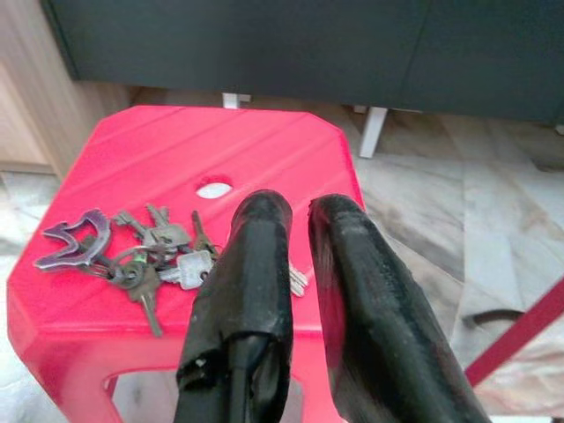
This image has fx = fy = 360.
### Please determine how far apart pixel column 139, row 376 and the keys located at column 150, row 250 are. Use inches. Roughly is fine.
The estimated distance from the keys located at column 150, row 250 to pixel column 139, row 376 is 19 inches.

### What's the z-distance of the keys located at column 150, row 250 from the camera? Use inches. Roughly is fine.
Looking through the camera, the keys located at column 150, row 250 are about 9 inches away.

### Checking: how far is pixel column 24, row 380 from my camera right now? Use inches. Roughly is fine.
The range from the camera to pixel column 24, row 380 is 24 inches.

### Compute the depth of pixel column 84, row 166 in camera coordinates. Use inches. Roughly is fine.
The camera depth at pixel column 84, row 166 is 12 inches.

